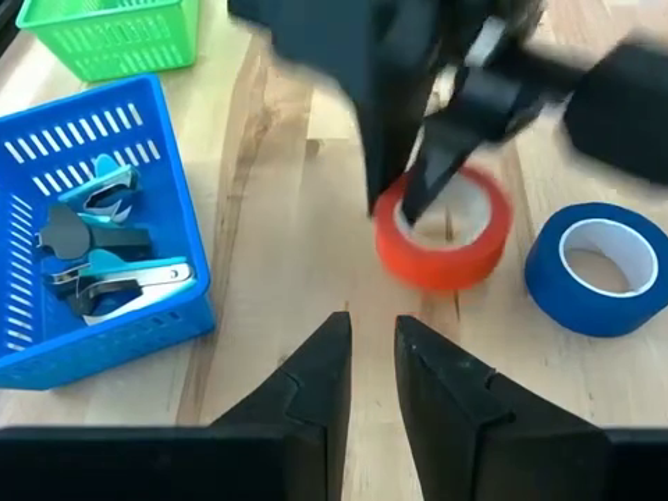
**If I tell the robot to shift its gripper leftward in the camera frame, will that help it reach the blue tape roll located at (594, 227)?
(1) yes
(2) no**
2

**On a centred gripper, which side is a bumper pad against the blue basket located at (7, 340) least needed, right or left?
(1) right
(2) left**
1

**Suppose each object is pasted where the other one was. Is the red tape roll located at (446, 269) now to the left or right of the blue tape roll located at (594, 227)?
(1) right
(2) left**
1

